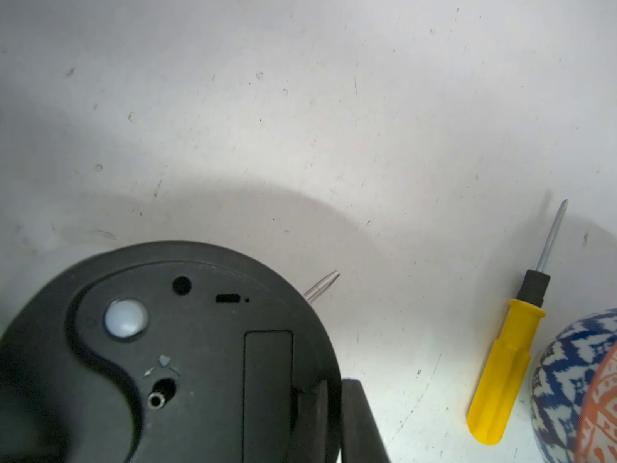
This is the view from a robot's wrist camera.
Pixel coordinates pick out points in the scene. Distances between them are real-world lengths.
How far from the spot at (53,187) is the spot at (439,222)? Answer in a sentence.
From the spot at (439,222) to the spot at (53,187) it is 20.2 cm.
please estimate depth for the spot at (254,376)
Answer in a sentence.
Measured from the camera, the spot at (254,376) is 8.9 cm away.
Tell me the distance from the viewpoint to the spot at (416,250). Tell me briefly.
The scene depth at the spot at (416,250) is 15.0 cm.
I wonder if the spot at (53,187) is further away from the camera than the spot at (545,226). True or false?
false
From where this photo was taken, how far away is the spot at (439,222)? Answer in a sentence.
Seen from the camera, the spot at (439,222) lies at a depth of 15.3 cm.
